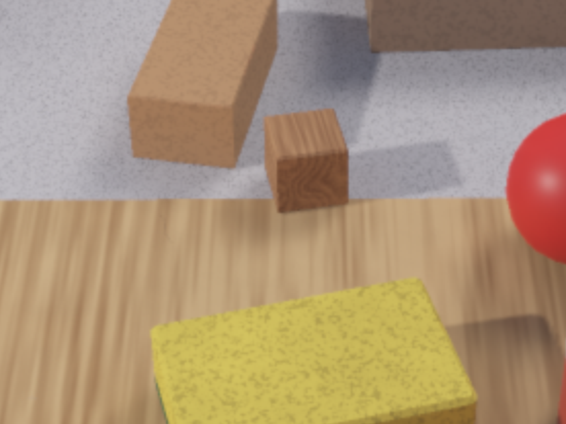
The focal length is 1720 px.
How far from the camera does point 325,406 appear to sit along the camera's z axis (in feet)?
1.976

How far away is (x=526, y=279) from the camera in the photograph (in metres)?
0.696

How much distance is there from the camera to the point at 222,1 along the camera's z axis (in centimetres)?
79.4

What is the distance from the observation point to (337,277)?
699mm

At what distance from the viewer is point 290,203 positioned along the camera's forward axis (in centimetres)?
72.6
